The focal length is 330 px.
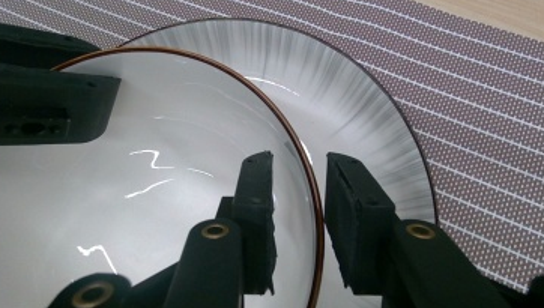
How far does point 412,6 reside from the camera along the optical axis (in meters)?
0.191

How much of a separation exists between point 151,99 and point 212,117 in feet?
0.069

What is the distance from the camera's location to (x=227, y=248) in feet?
0.197

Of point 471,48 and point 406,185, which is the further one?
point 471,48

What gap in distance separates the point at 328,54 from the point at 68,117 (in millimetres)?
109

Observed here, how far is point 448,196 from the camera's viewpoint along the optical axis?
0.155 m

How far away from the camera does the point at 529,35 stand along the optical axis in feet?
0.587

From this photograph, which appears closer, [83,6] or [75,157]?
[75,157]

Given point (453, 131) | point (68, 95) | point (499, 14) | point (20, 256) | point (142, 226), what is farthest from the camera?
point (499, 14)

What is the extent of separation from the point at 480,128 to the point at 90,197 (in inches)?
7.29

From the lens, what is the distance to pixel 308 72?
0.160 meters

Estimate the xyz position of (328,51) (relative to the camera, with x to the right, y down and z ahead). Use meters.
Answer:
(0.026, -0.047, 0.151)

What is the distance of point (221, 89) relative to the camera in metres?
0.097

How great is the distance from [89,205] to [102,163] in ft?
0.067

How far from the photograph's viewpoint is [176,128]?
0.126m

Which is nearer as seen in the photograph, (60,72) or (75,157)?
(60,72)

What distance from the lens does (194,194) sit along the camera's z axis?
5.75 inches

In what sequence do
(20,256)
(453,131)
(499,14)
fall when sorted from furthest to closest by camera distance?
(499,14), (453,131), (20,256)

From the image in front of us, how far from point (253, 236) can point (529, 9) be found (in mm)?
214

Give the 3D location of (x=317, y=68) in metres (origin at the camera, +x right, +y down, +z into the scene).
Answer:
(0.022, -0.041, 0.157)

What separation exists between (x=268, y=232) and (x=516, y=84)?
17.2 centimetres

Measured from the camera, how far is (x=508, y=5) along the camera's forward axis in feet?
0.611

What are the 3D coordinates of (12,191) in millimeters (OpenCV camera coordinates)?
(-89, 13, 111)
